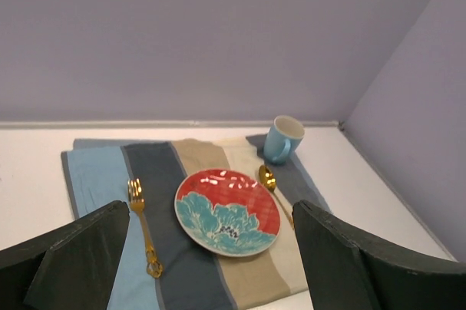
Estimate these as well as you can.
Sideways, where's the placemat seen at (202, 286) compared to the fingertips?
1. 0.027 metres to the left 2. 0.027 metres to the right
1
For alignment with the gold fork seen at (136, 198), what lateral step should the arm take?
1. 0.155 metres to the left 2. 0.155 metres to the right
1
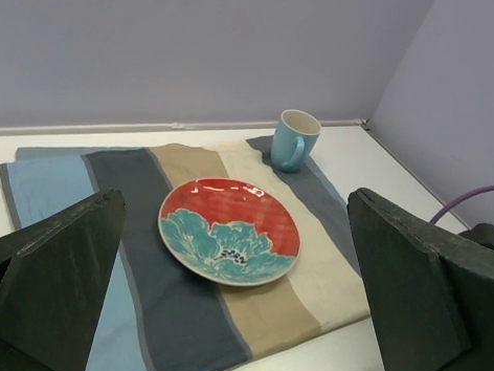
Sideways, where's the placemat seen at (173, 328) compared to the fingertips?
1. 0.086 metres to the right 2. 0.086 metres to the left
2
